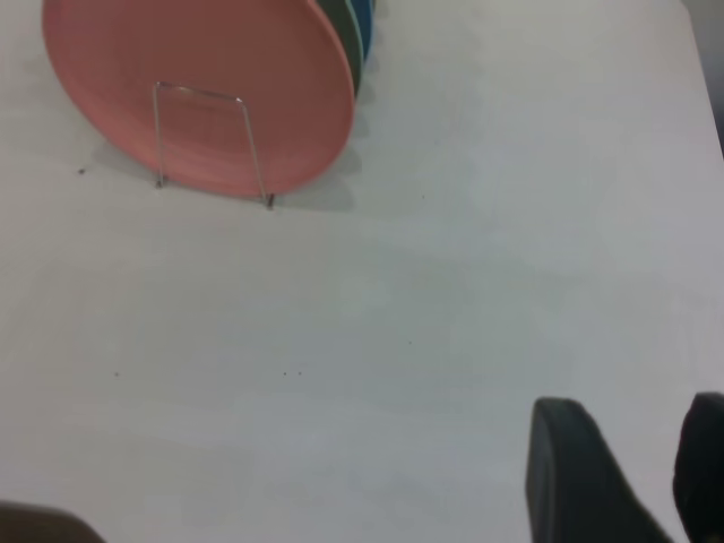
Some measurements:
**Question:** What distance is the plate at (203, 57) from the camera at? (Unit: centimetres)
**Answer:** Approx. 46.5 centimetres

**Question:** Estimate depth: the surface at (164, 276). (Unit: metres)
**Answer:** Approx. 0.480 metres

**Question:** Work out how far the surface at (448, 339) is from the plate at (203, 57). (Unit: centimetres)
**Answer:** Approx. 25.3 centimetres

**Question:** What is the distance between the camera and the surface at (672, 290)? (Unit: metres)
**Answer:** Approx. 0.510 metres

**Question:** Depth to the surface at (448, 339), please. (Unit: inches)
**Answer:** Approx. 18.6 inches

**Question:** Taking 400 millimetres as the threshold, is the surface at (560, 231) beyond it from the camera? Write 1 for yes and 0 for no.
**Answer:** 1

